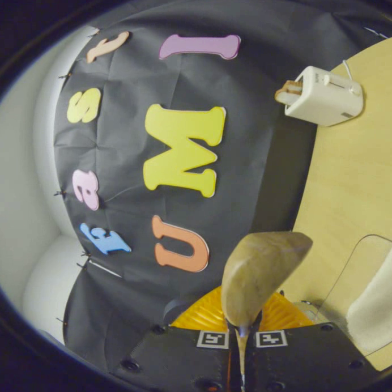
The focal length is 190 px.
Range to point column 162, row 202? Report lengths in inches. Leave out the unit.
31.1

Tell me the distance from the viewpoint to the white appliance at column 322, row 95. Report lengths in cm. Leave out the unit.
29.5

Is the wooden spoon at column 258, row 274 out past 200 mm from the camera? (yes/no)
no

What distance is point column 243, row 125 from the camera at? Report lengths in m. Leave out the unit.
0.571

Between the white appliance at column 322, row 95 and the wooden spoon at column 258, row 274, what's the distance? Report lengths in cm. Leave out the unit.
45.0

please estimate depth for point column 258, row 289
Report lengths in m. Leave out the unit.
0.076

